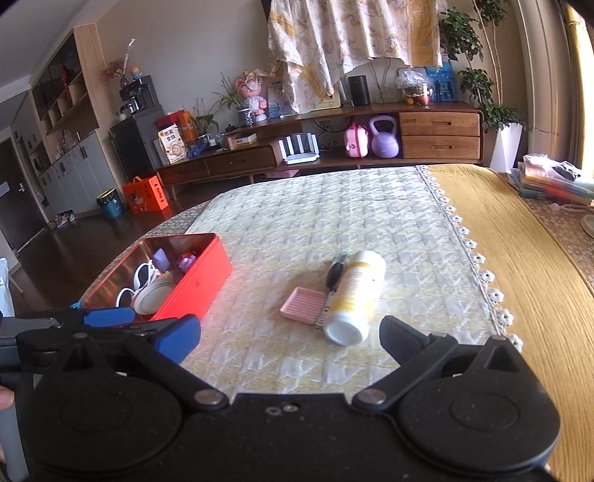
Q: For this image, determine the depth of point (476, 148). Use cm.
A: It's roughly 128.6 cm from the lens.
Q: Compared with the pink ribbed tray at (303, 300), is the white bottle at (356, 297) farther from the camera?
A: No.
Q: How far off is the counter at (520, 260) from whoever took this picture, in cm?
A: Estimated at 28.5 cm.
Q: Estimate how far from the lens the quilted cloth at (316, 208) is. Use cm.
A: It's roughly 52.5 cm from the lens.
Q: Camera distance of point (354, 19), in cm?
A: Around 123.1 cm.
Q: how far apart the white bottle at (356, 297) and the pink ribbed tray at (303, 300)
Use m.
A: Approximately 0.089 m.
